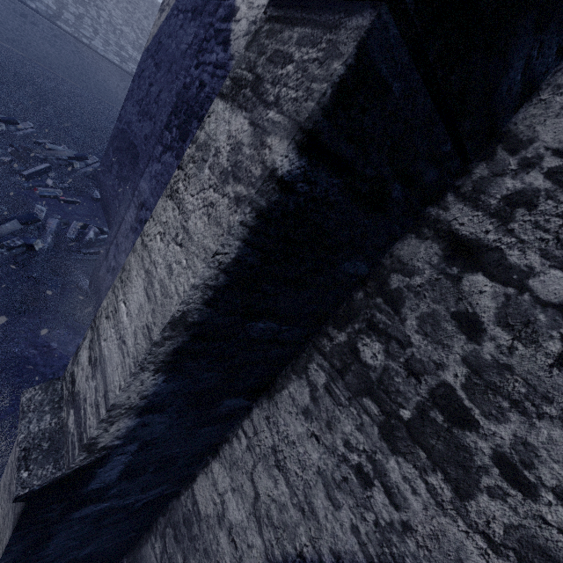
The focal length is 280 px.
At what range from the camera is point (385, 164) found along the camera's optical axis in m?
1.13

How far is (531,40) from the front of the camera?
106cm

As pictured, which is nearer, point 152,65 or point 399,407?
point 399,407

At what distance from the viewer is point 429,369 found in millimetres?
1364

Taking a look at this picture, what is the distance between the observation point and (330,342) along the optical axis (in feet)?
5.76

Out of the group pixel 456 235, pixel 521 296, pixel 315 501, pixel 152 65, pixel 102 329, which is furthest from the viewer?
pixel 152 65

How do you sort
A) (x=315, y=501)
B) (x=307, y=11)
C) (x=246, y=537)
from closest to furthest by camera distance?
(x=307, y=11), (x=315, y=501), (x=246, y=537)

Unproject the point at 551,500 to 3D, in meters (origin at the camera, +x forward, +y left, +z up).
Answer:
(1.03, -0.98, -0.80)

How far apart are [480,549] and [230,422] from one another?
5.04 ft

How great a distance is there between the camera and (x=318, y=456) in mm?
1673

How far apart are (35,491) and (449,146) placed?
2594 mm

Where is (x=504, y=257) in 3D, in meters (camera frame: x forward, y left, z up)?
(1.24, -0.99, 0.11)

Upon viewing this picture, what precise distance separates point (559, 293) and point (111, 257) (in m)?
5.72

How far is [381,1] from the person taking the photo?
743 mm

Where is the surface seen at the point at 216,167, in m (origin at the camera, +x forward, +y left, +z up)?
(1.11, 0.26, 0.45)

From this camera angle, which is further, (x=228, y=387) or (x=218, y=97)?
(x=228, y=387)

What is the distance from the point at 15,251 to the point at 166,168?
3.35 meters

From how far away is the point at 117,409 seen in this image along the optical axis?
1.31 meters

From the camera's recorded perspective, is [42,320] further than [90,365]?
Yes

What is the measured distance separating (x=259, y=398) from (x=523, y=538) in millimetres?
1474

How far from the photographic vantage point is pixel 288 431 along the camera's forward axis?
185 centimetres

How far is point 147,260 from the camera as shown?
1.34 meters

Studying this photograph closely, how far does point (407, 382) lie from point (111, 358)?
58.0 inches
